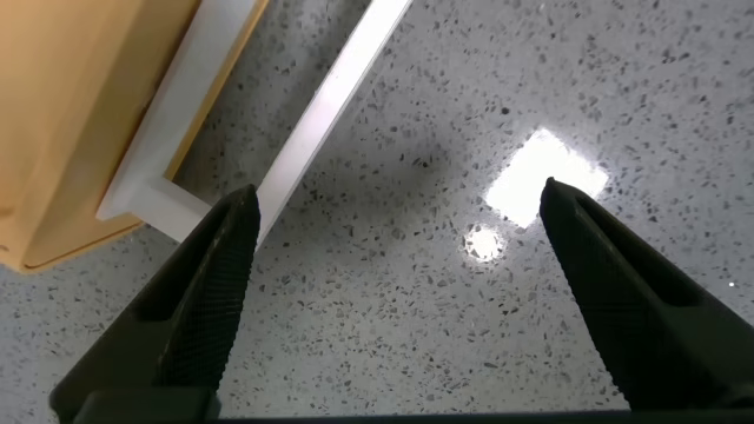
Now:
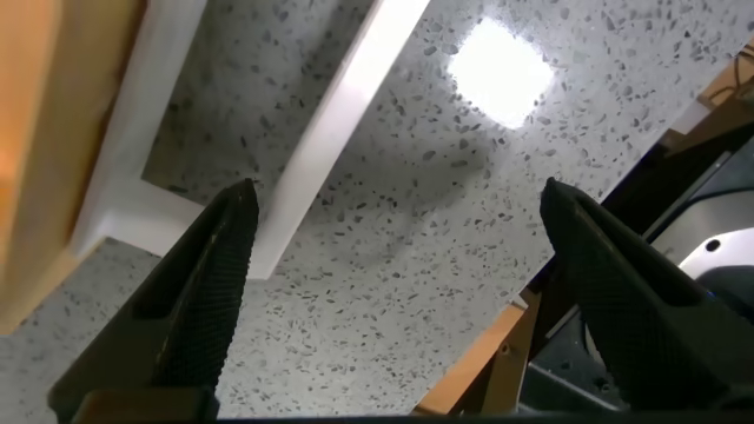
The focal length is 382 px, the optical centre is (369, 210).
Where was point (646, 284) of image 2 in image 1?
on the gripper
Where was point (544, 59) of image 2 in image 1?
out of view
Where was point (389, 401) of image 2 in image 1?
out of view
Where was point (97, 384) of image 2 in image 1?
on the gripper
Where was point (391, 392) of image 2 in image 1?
out of view
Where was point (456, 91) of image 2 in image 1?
hidden
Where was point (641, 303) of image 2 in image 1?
on the gripper
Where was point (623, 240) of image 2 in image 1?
on the gripper
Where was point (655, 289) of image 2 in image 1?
on the gripper
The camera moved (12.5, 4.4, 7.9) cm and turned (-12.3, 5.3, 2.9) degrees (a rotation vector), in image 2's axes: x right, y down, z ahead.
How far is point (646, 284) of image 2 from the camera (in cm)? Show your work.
Match in image 1: it moves with the camera, so can't triangulate
Depth by eye ≈ 7.7 cm
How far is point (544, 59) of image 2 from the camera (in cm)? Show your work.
Match in image 1: out of view, so can't triangulate
Depth by eye ≈ 13.8 cm
